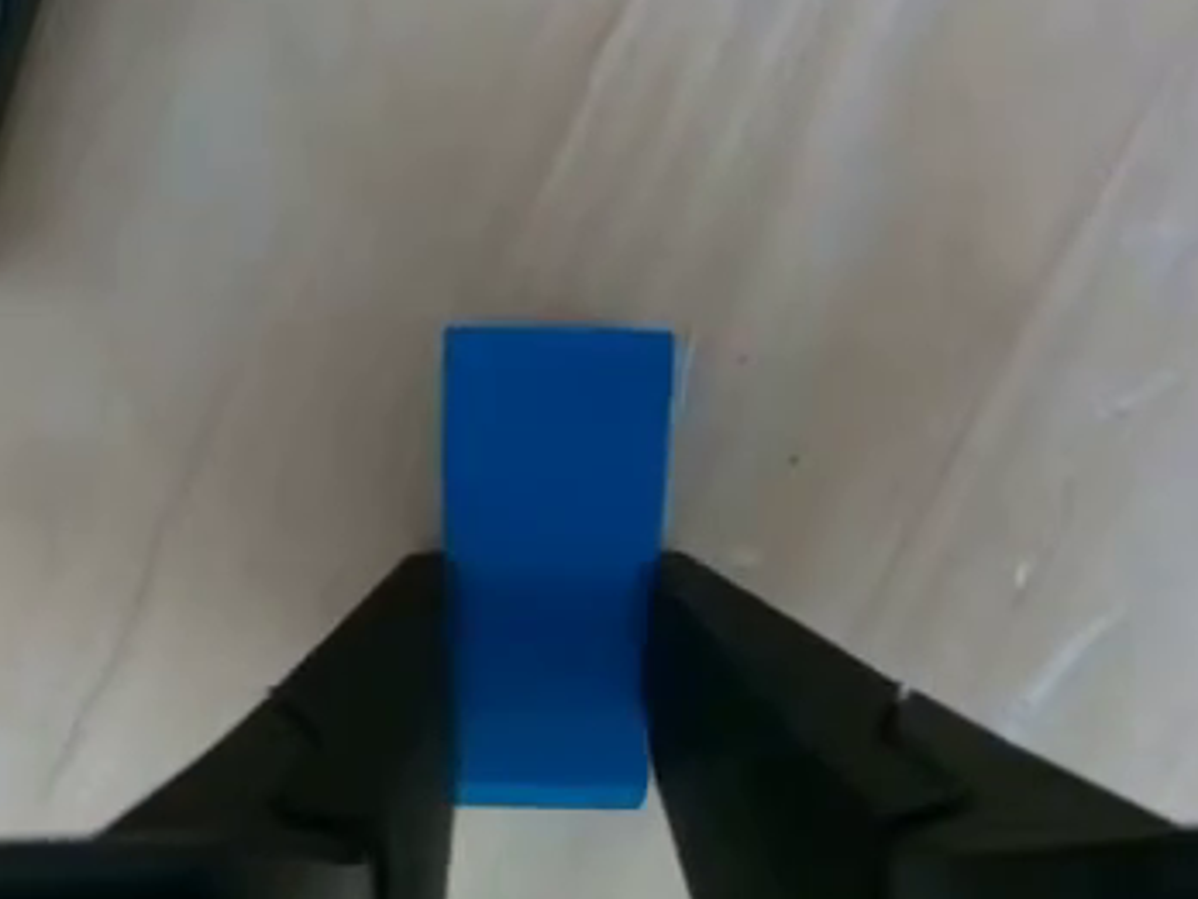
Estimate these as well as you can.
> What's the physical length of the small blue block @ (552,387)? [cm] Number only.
4.3
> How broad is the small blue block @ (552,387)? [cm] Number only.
1.8
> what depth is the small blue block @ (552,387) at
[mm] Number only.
96
